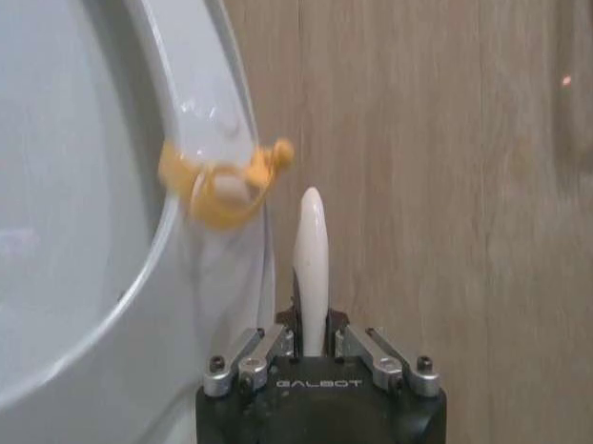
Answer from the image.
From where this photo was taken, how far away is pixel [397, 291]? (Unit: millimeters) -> 447
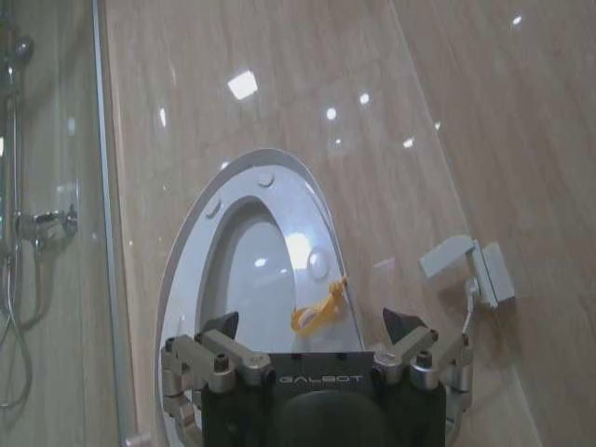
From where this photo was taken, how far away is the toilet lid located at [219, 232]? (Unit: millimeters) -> 610
